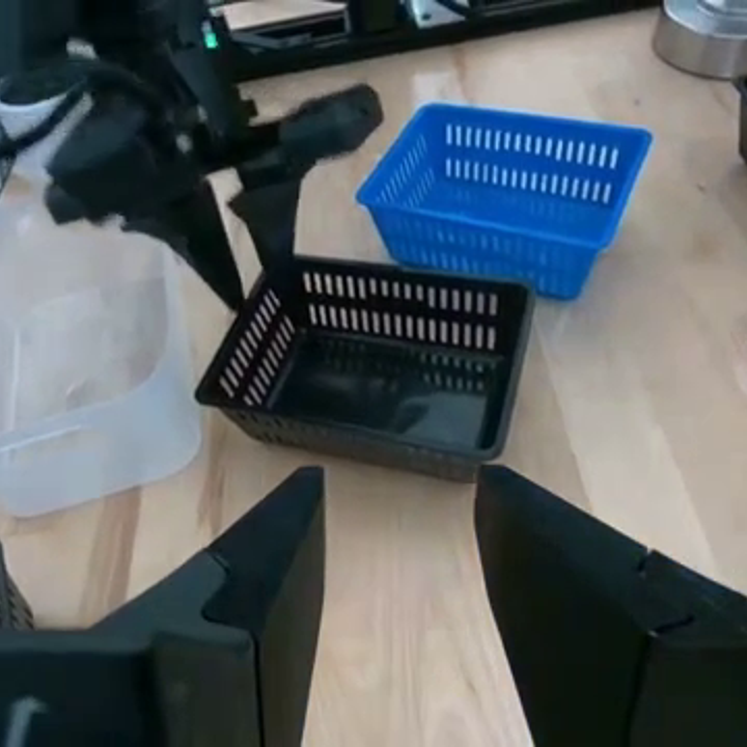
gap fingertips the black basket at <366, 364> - 29.2 cm
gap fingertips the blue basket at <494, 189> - 40.7 cm
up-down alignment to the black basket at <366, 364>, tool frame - down 7.8 cm
